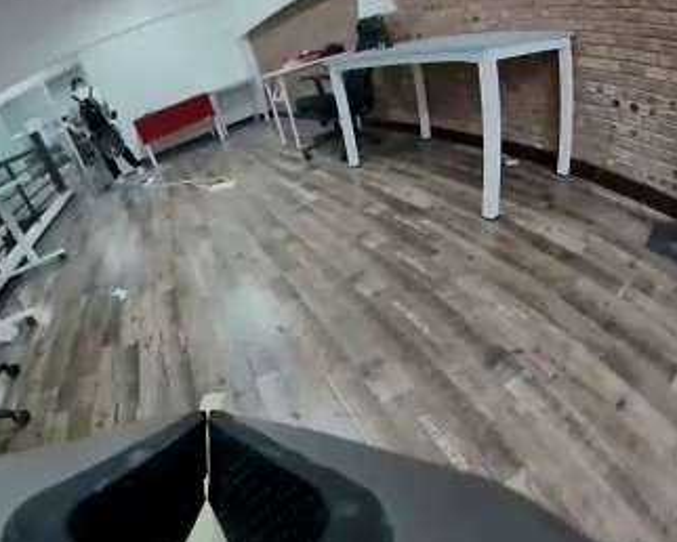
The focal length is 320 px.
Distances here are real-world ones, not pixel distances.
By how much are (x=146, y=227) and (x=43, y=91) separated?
412.3 cm

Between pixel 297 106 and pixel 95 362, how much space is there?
7.991 ft

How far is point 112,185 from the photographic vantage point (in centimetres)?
358.0

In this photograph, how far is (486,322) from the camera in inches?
42.05

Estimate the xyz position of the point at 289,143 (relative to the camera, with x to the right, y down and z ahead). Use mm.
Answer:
(-460, -1344, 3235)

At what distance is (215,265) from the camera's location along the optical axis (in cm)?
152.6

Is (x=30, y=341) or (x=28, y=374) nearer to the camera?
(x=28, y=374)

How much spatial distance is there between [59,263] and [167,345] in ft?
5.584

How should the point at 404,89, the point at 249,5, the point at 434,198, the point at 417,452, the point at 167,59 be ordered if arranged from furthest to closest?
the point at 167,59 > the point at 249,5 > the point at 404,89 > the point at 434,198 > the point at 417,452

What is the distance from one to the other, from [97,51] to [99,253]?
3.834 metres

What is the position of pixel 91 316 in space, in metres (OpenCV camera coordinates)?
(-1.232, 0.255, 1.278)

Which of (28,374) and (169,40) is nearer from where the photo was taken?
(28,374)

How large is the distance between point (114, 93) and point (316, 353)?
16.625ft

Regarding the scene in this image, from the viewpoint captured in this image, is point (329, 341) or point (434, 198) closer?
point (329, 341)

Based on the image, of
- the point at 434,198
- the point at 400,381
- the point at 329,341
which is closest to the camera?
the point at 400,381

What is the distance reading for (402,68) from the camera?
95.21 inches

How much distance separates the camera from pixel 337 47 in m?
2.816

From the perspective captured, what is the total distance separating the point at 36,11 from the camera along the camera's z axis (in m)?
2.298

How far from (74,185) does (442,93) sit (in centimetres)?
566.5

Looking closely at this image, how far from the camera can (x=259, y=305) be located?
4.099ft

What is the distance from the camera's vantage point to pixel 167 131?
12.425 feet

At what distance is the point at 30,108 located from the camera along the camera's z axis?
306.5cm

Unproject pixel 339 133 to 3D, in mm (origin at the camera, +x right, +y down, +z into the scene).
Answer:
(61, -1213, 2788)
